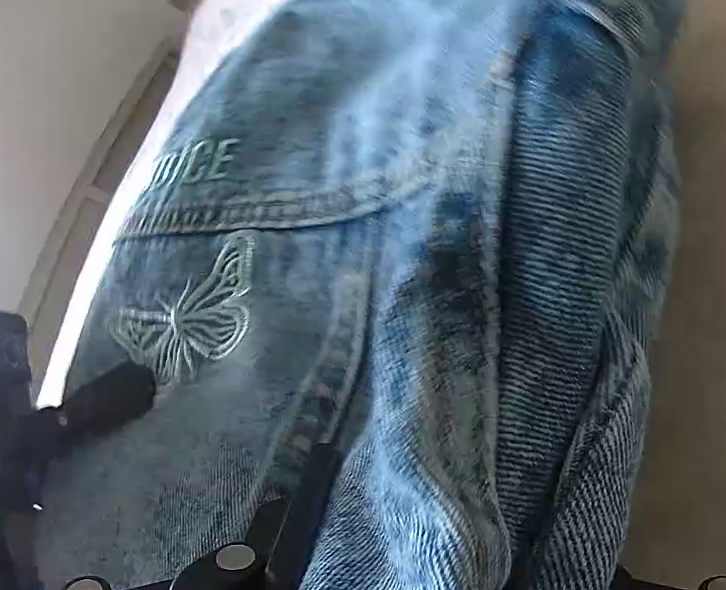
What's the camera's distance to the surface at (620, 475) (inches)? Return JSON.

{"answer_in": 2.7}

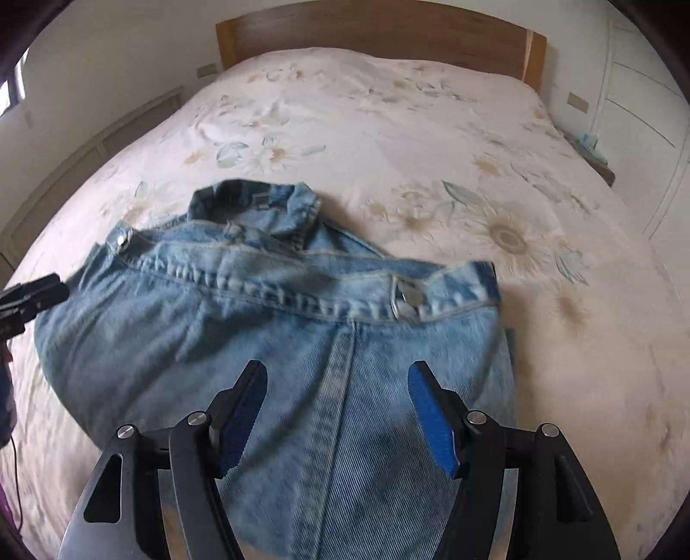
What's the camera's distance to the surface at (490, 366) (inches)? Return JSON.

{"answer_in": 6.0}

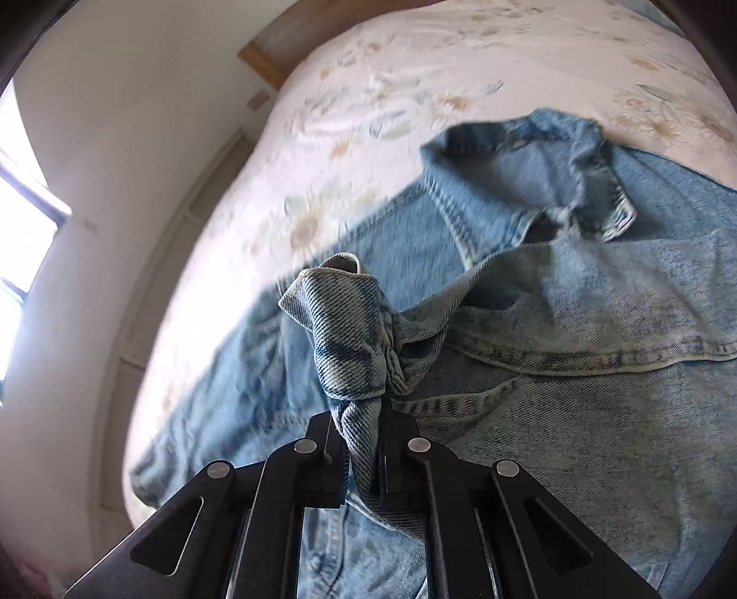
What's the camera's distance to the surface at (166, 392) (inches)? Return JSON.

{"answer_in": 17.3}

